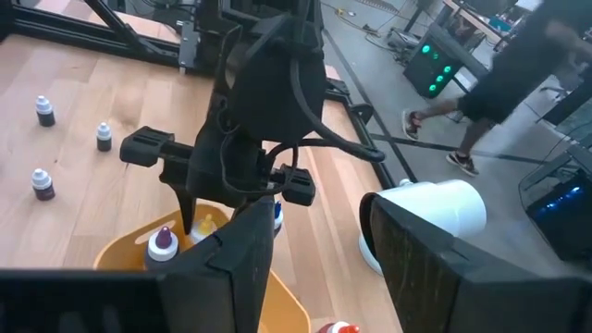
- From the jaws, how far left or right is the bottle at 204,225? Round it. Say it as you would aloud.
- Left by twelve centimetres.
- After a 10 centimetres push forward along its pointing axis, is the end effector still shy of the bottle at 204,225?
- Yes.
